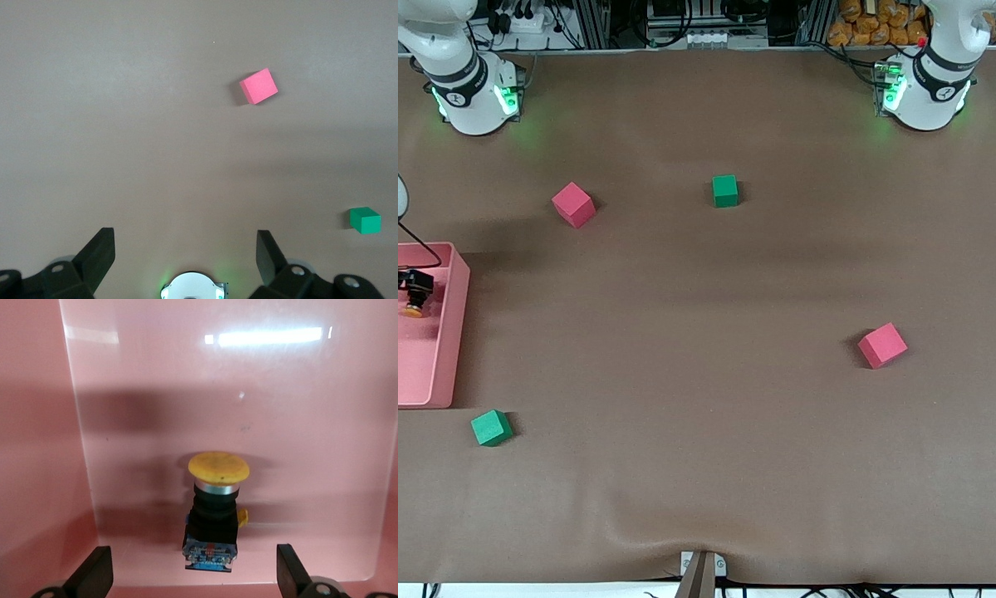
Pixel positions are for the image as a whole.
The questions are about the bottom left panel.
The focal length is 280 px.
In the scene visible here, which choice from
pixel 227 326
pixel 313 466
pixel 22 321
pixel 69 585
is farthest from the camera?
pixel 313 466

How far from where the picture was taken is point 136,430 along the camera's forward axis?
197 millimetres

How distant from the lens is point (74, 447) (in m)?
0.196

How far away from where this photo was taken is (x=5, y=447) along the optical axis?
0.140 meters

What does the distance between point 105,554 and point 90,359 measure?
121mm

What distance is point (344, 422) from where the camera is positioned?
0.611 feet

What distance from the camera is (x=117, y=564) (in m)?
0.229

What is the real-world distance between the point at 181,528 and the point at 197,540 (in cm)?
3.4

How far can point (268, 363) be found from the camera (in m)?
0.179

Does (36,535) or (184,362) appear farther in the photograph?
(184,362)

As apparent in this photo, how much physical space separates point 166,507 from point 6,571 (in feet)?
0.331

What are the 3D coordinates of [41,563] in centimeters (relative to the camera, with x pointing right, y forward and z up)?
(-9.0, 16.3, -6.6)

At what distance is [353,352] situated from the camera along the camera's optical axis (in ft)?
0.571

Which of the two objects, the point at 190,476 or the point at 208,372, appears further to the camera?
the point at 190,476

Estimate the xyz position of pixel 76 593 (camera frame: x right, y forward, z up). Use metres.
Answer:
(-0.050, 0.115, -0.059)

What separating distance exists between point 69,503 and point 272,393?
154mm

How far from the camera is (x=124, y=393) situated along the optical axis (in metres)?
0.190

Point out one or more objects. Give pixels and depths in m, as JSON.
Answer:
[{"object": "pink tray", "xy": [38, 457], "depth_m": 0.162}, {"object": "button", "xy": [215, 509], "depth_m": 0.183}]
